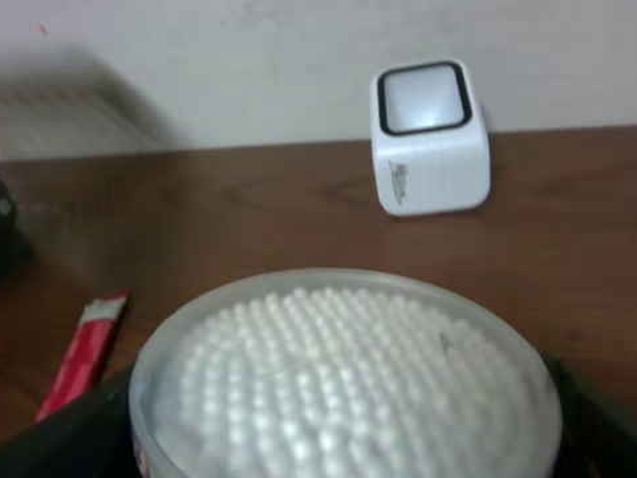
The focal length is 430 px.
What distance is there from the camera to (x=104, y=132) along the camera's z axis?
23.58 inches

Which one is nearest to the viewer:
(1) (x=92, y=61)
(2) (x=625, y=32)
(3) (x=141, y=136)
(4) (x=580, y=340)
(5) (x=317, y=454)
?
(5) (x=317, y=454)

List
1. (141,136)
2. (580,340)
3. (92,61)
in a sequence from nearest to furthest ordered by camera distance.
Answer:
1. (580,340)
2. (92,61)
3. (141,136)

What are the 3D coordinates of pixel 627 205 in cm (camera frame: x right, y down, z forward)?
(23.3, -2.6, 30.9)

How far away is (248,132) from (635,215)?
40.7 centimetres

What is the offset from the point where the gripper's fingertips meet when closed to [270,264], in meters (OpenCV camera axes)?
(-0.044, -0.014, 0.256)

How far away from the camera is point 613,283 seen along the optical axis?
0.846 feet

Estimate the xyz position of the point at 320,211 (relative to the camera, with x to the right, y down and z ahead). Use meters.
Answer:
(0.002, -0.025, 0.395)

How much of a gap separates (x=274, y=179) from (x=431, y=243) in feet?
0.667

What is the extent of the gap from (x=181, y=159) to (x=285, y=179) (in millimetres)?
178

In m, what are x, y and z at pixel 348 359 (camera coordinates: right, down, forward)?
(0.006, 0.022, 0.078)

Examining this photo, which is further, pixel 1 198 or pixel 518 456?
pixel 1 198

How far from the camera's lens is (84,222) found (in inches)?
18.93

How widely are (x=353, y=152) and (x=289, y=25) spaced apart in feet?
0.468

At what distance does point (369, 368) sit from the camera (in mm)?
76

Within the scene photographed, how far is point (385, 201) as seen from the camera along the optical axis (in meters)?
0.349

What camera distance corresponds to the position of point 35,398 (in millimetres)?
295

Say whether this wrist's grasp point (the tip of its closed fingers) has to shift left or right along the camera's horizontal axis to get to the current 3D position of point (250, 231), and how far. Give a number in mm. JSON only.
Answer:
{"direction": "left", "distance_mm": 67}

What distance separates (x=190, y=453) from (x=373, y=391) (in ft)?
0.099

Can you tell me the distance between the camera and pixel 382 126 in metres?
0.345

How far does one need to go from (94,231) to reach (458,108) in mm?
378

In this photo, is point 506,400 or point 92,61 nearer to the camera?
point 506,400

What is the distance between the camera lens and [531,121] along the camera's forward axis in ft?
1.373

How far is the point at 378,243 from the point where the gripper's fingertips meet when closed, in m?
0.251

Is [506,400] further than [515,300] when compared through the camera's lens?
No

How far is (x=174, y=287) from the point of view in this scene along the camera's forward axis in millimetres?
357

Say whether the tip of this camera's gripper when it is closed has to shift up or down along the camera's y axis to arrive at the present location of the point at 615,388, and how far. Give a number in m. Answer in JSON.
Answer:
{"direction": "down", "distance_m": 0.041}
